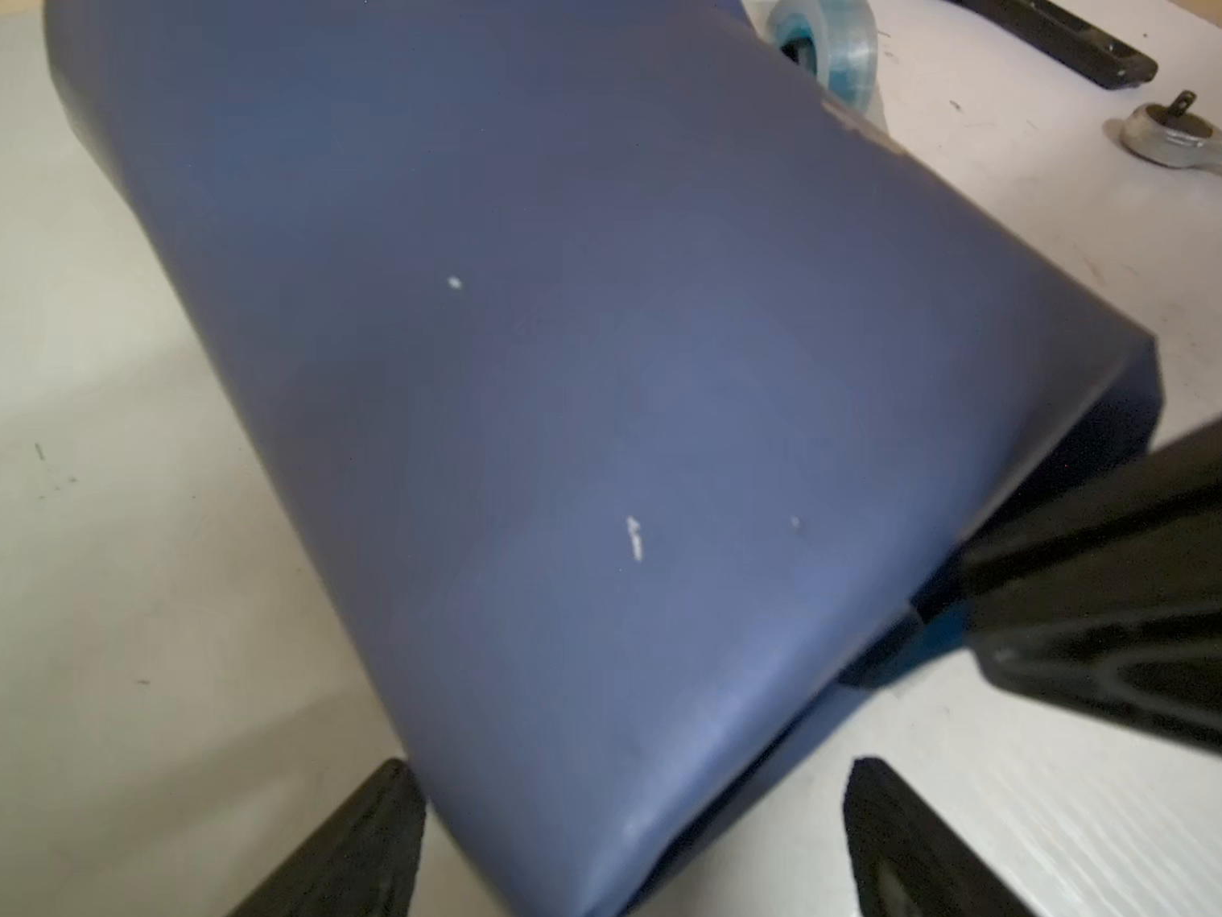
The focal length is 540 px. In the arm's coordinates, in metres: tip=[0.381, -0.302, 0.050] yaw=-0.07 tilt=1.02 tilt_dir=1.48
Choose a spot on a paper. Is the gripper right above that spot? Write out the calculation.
Paper: pixel (578, 377)
Going straight down, the gripper lands at: (634, 792)
Error right in the picture: about -0.010 m
Error up in the picture: about 0.050 m
Picture right, in the arm's axes = (cos(yaw), sin(yaw)) = (cos(-0.07), sin(-0.07)) = (0.998, -0.070)
Picture up, in the arm's axes = (-sin(yaw), cos(yaw)) = (0.070, 0.998)
Move = error right * picture right + error up * picture up = -0.010 * (0.998, -0.070) + 0.050 * (0.070, 0.998) = (-0.006, 0.051) m
New position = tip + move = (0.381, -0.302) + (-0.006, 0.051) = (0.375, -0.251) m
Distance to move = sqrt((-0.006)^2 + 0.051^2) = 0.051 m
Lined up (within 0.02 m)? 0.051 >= 0.02, so no
